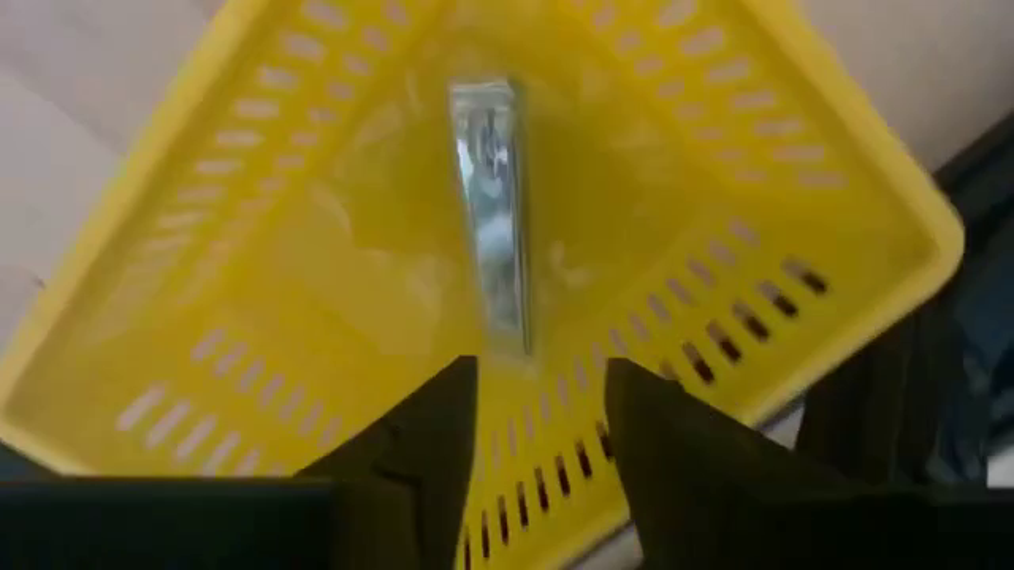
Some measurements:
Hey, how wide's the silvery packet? Approx. 1.4 cm
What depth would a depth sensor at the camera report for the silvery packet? Approx. 12.0 cm
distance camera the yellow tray Approx. 14.1 cm
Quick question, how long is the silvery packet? Approx. 6.8 cm
